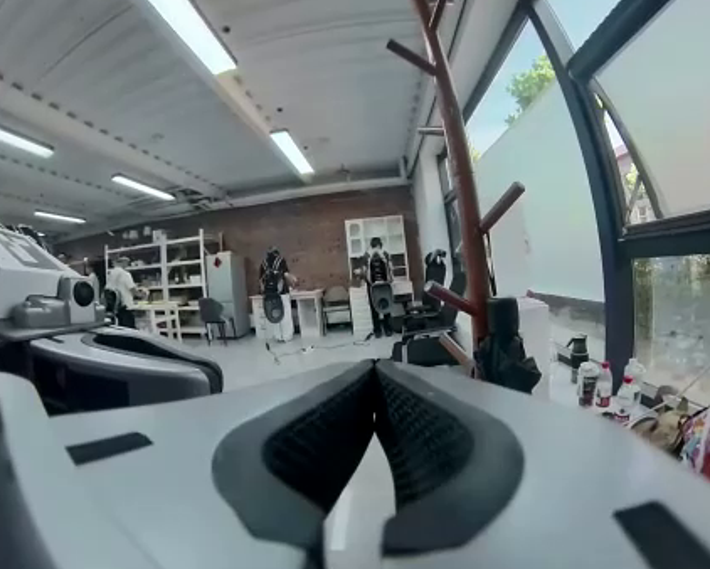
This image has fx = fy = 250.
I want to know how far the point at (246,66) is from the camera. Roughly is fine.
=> Close to 160 cm.
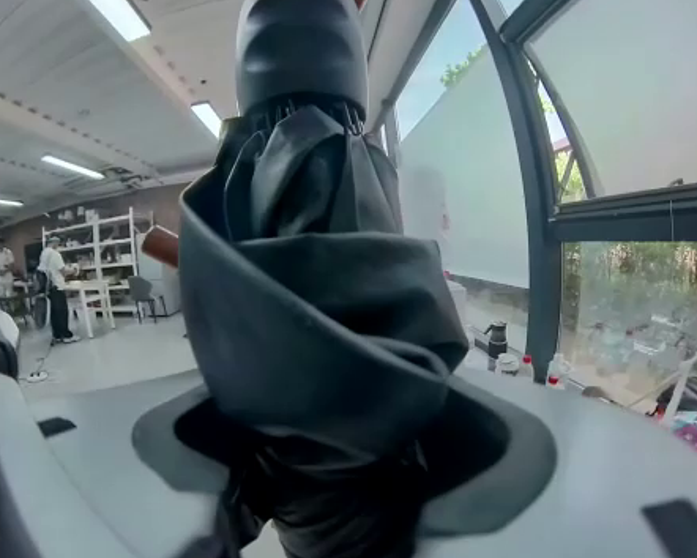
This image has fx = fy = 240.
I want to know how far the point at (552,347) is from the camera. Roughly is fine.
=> Close to 81 cm.
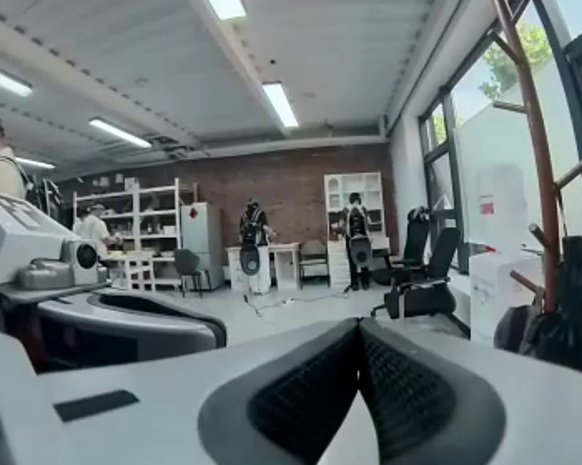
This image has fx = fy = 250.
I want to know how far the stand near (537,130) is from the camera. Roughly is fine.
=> Close to 30 cm.
